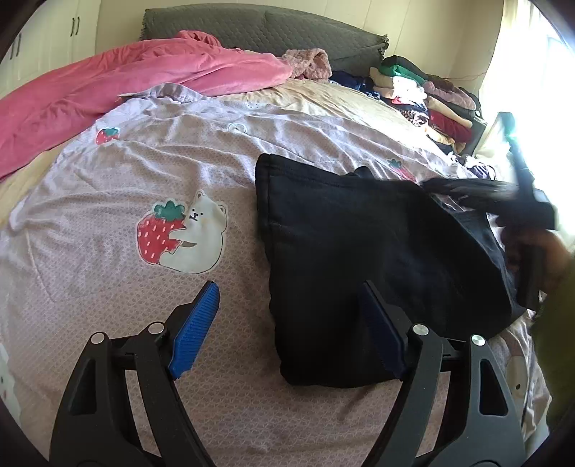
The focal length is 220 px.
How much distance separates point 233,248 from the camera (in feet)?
0.579

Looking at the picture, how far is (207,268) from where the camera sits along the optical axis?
15.9cm

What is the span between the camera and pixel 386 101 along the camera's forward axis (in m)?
1.321

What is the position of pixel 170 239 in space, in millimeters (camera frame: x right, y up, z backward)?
(-99, -9, -169)

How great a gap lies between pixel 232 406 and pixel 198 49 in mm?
939

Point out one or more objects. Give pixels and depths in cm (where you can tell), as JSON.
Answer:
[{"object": "black garment", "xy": [359, 244], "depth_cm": 16.7}, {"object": "pink blanket", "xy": [125, 83], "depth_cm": 36.9}, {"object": "lilac strawberry-print bedspread", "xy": [143, 172], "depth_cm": 22.0}, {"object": "grey headboard", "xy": [270, 28]}]

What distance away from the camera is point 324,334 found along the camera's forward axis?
116mm

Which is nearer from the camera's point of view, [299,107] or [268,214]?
[268,214]

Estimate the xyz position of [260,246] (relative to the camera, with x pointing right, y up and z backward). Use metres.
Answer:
(-0.023, -0.014, -0.184)

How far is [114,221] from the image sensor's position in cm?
16.5

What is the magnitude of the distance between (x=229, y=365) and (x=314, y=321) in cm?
5.9

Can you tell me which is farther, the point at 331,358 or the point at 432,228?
the point at 432,228

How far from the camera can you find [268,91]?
71.4 centimetres

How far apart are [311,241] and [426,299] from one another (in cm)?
11.0

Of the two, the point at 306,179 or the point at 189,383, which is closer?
the point at 189,383

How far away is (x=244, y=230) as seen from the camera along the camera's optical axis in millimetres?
191

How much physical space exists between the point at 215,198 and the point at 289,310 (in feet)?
0.451

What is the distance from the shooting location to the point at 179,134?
0.290 m
